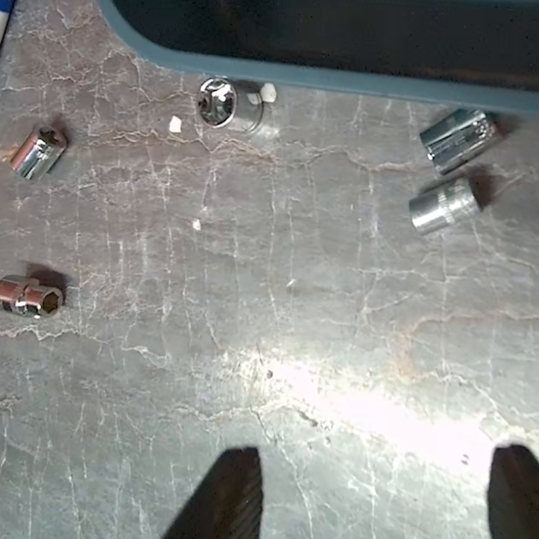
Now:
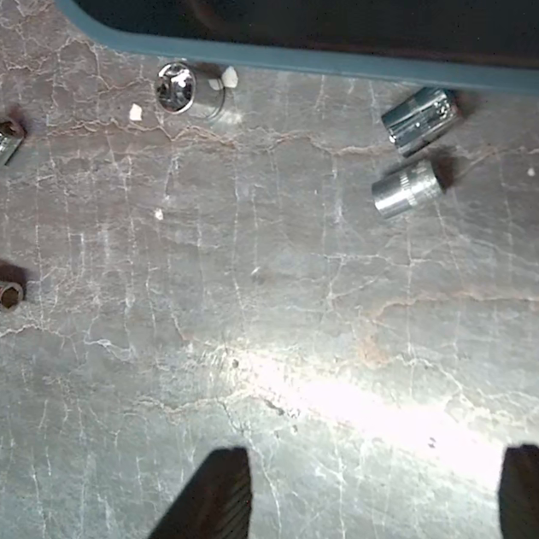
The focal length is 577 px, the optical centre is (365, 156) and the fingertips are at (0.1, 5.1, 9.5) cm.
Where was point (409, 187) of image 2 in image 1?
[446, 204]
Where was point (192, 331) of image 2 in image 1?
[227, 341]
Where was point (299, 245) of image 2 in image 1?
[335, 259]
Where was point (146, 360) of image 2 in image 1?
[182, 368]
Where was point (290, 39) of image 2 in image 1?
[327, 59]
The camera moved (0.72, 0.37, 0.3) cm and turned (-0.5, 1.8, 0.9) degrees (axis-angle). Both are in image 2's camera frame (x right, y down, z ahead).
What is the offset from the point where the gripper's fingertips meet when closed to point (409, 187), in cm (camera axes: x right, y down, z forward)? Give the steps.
Match in image 1: (446, 204)
Lens distortion: small
Corrected for the turn = (446, 204) rotated by (0.5, -1.8, -0.9) degrees = (428, 198)
Shift in x = 428 - 409 = 19 px
Pixels from centre = 428 - 365 = 63 px
Depth = (focal length * move right - pixels from centre * move ahead) / shift = (577 * 0.72 - 63 * 0.3) / 19 = (415.44 - 18.9) / 19 = 396.54 / 19 = 20.9 cm
Right of the camera = (x - centre x) * depth / focal length = (409 - 365) * 20.9 / 577 = 1.6 cm
Down from the camera = (y - centre y) * depth / focal length = (187 - 156) * 20.9 / 577 = 1.1 cm
Offset = (right, down, depth) - fingertips = (1.6, 1.1, 20.9) - (0.1, 5.1, 9.5) = (1.5, -4.0, 11.4) cm
Between the fingers? no
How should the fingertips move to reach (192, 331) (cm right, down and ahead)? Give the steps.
Match in image 1: (227, 341)
Lens distortion: small
Corrected for the turn = (227, 341) rotated by (0.5, -1.8, -0.9) degrees = (211, 339)
Shift in x = 211 - 192 = 19 px
Pixels from centre = 211 - 365 = -154 px
Depth = (focal length * move right - pixels from centre * move ahead) / shift = (577 * 0.72 - (-154) * 0.3) / 19 = (415.44 - (-46.2)) / 19 = 461.64 / 19 = 24.3 cm
Right of the camera ≈ -7.3 cm
Down from the camera ≈ 6.9 cm
Offset = (right, down, depth) - fingertips = (-7.3, 6.9, 24.3) - (0.1, 5.1, 9.5) = (-7.4, 1.8, 14.8) cm
Between the fingers? no
